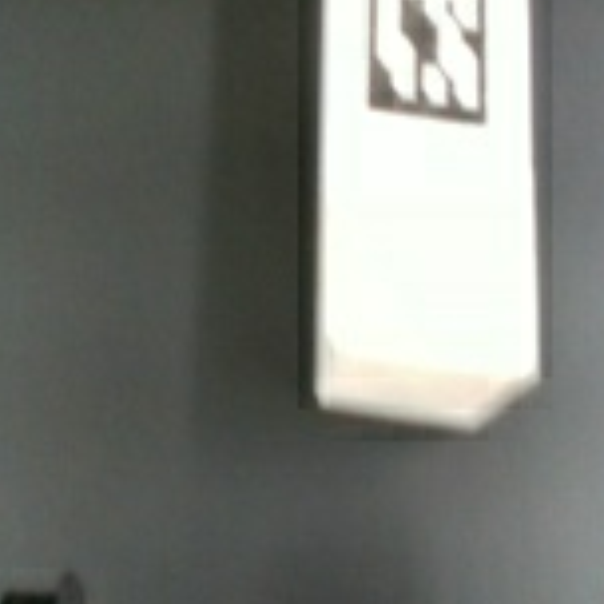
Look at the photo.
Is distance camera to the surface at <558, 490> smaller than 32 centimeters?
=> Yes
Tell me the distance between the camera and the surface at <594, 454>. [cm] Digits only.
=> 13.1
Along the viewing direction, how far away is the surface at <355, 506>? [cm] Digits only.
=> 12.9
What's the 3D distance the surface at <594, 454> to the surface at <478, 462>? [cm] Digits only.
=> 2.4
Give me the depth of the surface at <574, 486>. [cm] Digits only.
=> 13.0
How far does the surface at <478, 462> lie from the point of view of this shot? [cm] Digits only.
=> 13.0
